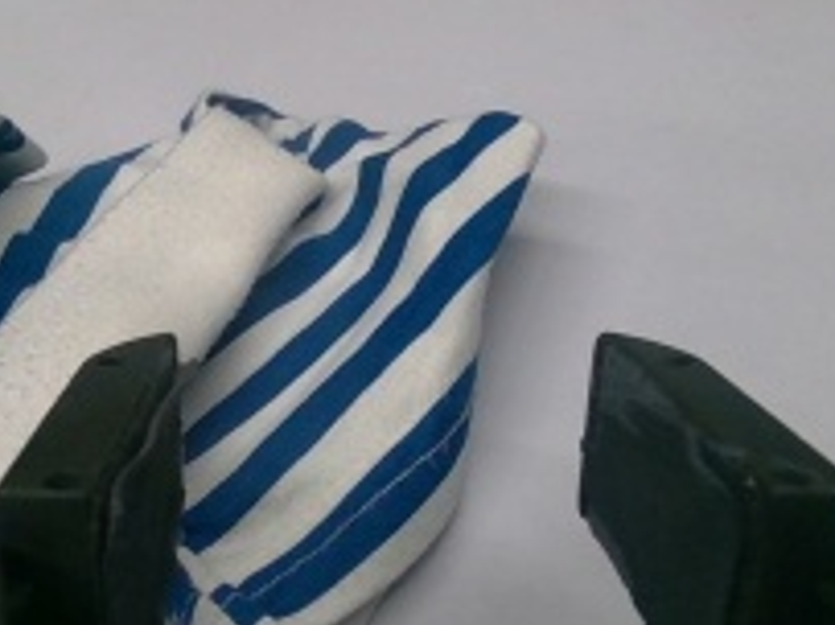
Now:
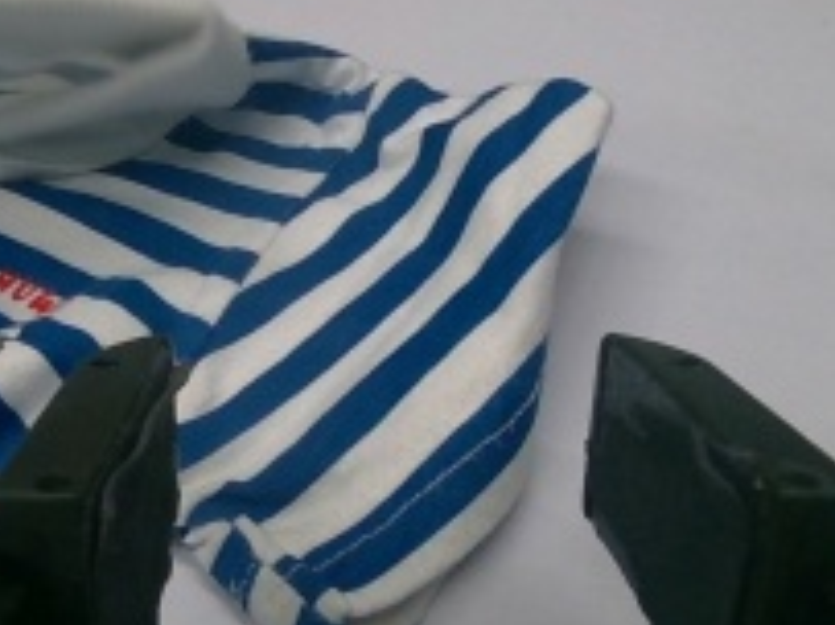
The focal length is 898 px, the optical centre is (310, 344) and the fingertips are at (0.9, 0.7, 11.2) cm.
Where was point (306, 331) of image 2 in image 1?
[256, 363]
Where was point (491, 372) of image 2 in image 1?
[424, 391]
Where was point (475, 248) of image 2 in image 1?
[410, 273]
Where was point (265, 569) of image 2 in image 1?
[203, 599]
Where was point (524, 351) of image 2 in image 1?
[456, 370]
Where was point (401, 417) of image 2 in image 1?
[335, 439]
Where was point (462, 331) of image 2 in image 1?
[396, 352]
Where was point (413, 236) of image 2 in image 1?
[360, 264]
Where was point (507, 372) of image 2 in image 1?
[440, 391]
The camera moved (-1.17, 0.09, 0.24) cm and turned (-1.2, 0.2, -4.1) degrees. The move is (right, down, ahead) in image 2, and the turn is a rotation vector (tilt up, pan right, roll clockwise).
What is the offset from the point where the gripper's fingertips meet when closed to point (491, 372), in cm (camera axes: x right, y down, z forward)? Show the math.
Match in image 1: (424, 391)
Lens distortion: small
With the camera's turn undone = (424, 391) rotated by (1.2, -0.2, 4.1) degrees = (418, 380)
Disparity in x = 418 - 491 = -73 px
Pixels from centre = 418 - 310 = 108 px
Depth = (focal length × move right - pixels from centre × move ahead) / disparity = (898 × (-1.17) - 108 × 0.24) / (-73) = (-1050.66 - 25.92) / (-73) = -1076.58 / (-73) = 14.7 cm
Right of the camera = (x - centre x) × depth / focal length = (491 - 310) × 14.7 / 898 = 3.0 cm
Down from the camera = (y - centre y) × depth / focal length = (372 - 344) × 14.7 / 898 = 0.5 cm
Offset = (right, down, depth) - fingertips = (3.0, 0.5, 14.7) - (0.9, 0.7, 11.2) = (2.1, -0.2, 3.5) cm
If I closed now, would that point be between the fingertips? no
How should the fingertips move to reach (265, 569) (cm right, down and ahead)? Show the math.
Match in image 1: (203, 599)
Lens distortion: small
With the camera's turn undone = (203, 599) rotated by (1.2, -0.2, 4.1) degrees = (183, 571)
Disparity in x = 183 - 265 = -82 px
Pixels from centre = 183 - 310 = -127 px
Depth = (focal length × move right - pixels from centre × move ahead) / disparity = (898 × (-1.17) - (-127) × 0.24) / (-82) = (-1050.66 - (-30.48)) / (-82) = -1020.18 / (-82) = 12.4 cm
Right of the camera = (x - centre x) × depth / focal length = (265 - 310) × 12.4 / 898 = -0.6 cm
Down from the camera = (y - centre y) × depth / focal length = (569 - 344) × 12.4 / 898 = 3.1 cm
Offset = (right, down, depth) - fingertips = (-0.6, 3.1, 12.4) - (0.9, 0.7, 11.2) = (-1.5, 2.4, 1.2) cm
If I closed now, would that point be between the fingertips? no
